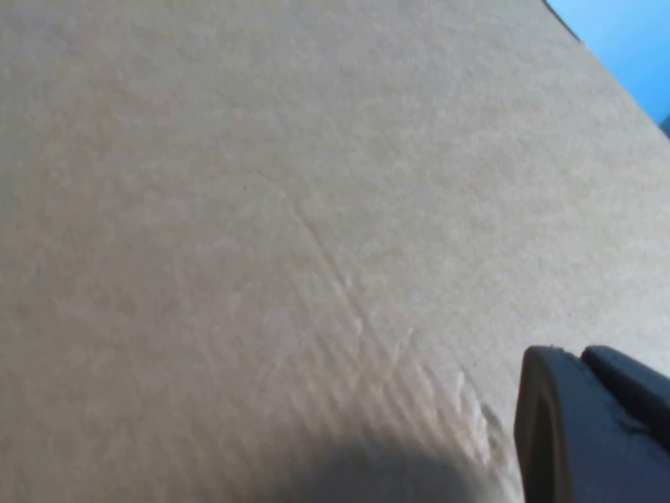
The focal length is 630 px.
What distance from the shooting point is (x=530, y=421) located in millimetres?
109

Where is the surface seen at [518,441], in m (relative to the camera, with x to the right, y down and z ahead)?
(0.035, 0.034, 0.118)

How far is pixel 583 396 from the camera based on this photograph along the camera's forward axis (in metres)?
0.095

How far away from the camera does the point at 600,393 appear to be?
96 millimetres

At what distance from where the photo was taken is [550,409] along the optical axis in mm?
95

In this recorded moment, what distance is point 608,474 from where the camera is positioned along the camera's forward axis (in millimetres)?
75

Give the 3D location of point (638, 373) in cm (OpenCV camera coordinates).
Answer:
(4.9, 1.8, 10.2)

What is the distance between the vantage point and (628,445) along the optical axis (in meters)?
0.082

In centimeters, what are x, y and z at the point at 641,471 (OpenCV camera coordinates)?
(3.7, 2.5, 7.6)

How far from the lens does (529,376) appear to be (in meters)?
0.111

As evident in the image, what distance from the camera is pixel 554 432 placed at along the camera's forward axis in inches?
3.47

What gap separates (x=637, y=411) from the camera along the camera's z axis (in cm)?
9.2
